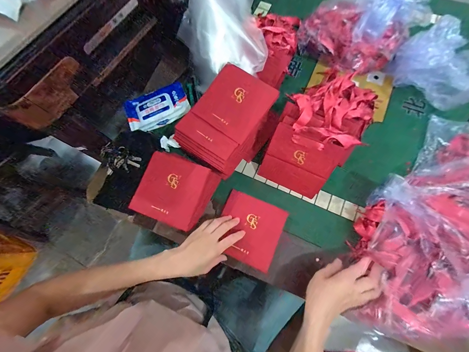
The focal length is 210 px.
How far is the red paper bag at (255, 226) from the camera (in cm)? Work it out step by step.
Edges: (262, 200), (237, 260)
True span ≈ 14.4 cm
Span in the image = sqrt((262 - 237)^2 + (260 - 200)^2) = 65 px
Distance = focal length * true span / span in the image = 210 * 14.4 / 65 = 46.5 cm
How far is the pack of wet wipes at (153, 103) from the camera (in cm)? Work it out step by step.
Edges: (127, 121), (187, 98)
True span ≈ 17.2 cm
Span in the image = sqrt((187 - 127)^2 + (121 - 98)^2) = 64 px
Distance = focal length * true span / span in the image = 210 * 17.2 / 64 = 56.4 cm
